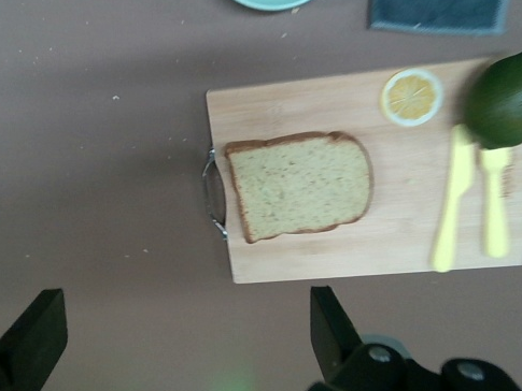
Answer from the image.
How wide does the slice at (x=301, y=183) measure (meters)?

0.142 m

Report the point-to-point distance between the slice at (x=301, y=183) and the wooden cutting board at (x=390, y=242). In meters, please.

0.130 m

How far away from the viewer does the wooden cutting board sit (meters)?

0.468 m

